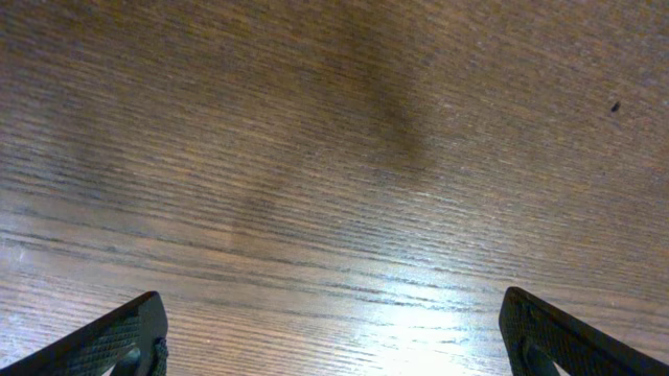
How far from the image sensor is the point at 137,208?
11.1 centimetres

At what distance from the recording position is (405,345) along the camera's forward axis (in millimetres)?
138

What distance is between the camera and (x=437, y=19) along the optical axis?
4.15 inches

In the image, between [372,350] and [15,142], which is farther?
[372,350]

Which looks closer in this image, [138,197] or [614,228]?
[138,197]

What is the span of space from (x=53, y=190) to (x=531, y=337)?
144 mm

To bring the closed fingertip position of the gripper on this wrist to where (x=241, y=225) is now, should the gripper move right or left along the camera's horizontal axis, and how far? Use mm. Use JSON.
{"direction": "left", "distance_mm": 31}

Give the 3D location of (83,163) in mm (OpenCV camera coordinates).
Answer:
(-79, -8, 105)

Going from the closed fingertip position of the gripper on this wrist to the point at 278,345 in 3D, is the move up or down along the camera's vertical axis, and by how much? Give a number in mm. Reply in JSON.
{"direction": "down", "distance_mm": 27}

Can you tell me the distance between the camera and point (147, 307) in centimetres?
8.7

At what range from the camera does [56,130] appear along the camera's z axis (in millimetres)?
102

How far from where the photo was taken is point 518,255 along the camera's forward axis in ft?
0.435

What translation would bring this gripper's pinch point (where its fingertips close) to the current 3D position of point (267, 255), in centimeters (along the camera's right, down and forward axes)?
(-2.3, -1.0, 2.5)

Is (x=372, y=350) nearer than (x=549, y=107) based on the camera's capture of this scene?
No

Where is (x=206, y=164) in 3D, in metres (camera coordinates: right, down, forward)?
(-0.042, -0.008, 0.110)

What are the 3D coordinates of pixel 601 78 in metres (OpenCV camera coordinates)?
(0.093, -0.038, 0.117)

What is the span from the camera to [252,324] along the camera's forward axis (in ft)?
0.420

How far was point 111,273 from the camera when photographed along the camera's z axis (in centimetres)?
11.6

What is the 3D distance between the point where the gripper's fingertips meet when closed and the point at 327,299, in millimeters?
34

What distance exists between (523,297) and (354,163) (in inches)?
2.46

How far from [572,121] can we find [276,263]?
0.117m

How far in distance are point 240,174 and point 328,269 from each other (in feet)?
0.153

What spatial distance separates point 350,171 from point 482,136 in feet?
0.156

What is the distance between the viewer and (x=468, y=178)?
121mm

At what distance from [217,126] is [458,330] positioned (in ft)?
0.400
